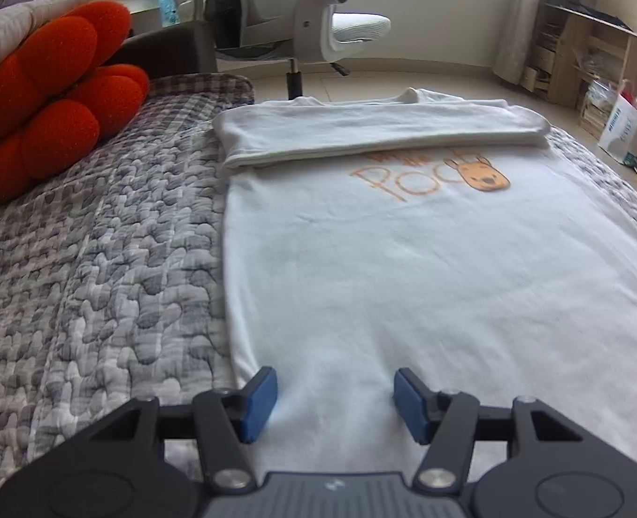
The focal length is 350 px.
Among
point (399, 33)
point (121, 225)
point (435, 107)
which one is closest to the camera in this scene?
point (121, 225)

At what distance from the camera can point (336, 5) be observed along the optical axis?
0.676m

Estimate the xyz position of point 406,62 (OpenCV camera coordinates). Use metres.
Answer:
(0.559, -1.316, 2.014)

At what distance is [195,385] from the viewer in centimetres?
15.9

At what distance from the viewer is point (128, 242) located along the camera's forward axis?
0.803ft

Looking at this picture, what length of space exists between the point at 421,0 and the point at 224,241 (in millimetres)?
2337

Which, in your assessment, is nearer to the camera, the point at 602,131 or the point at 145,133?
the point at 145,133

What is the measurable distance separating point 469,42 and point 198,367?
2559 millimetres

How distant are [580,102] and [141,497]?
8.978 feet

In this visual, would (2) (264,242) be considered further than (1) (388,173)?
No

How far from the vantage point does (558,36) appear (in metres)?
1.515

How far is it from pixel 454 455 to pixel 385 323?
118 millimetres

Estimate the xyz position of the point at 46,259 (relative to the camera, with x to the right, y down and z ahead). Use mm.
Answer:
(-273, -7, 273)

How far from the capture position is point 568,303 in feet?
0.593

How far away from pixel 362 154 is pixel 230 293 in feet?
0.612

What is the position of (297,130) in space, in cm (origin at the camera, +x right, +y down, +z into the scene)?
(-2.1, -12.8, 33.3)

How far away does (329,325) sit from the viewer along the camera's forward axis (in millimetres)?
181

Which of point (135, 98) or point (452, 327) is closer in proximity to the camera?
point (452, 327)

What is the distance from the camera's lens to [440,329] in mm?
175

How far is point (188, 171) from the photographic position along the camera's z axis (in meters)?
0.310

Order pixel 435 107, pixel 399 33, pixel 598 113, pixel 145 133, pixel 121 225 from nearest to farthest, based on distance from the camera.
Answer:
1. pixel 121 225
2. pixel 435 107
3. pixel 145 133
4. pixel 598 113
5. pixel 399 33

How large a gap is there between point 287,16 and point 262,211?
69.3cm

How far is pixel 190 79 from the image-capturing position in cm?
62.6
